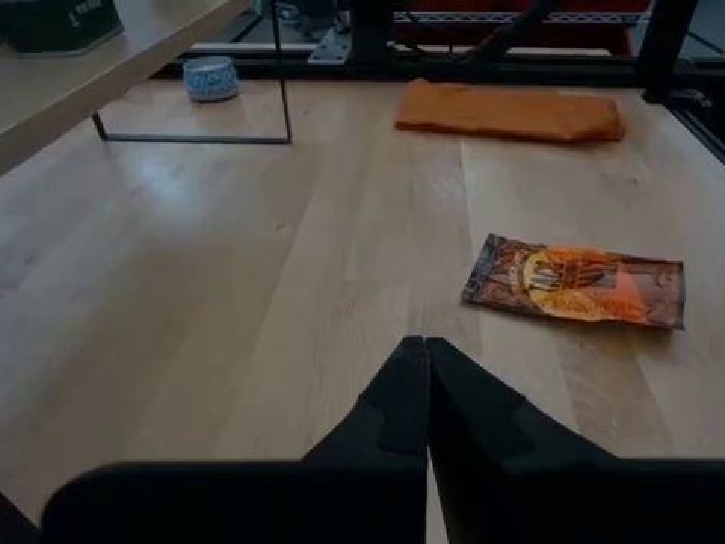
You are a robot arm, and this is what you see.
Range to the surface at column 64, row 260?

It's 13.9 in away.

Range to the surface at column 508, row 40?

It's 23.4 in away.

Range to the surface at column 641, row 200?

It's 15.5 in away.

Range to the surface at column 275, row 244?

It's 14.1 in away.

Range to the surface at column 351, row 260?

It's 13.4 in away.

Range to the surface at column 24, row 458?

It's 9.0 in away.

